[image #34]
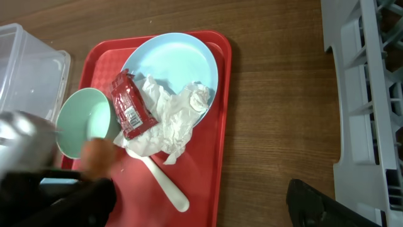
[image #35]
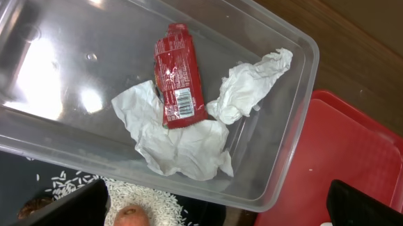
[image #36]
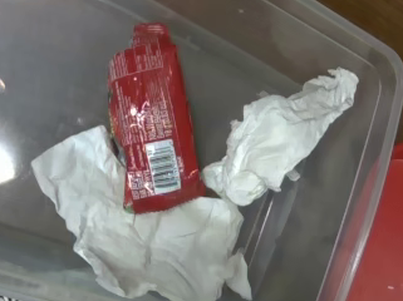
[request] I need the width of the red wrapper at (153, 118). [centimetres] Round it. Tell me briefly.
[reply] Around 5 cm across.
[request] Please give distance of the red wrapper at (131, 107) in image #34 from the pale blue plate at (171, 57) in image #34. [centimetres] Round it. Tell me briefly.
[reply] Around 11 cm, point to point.
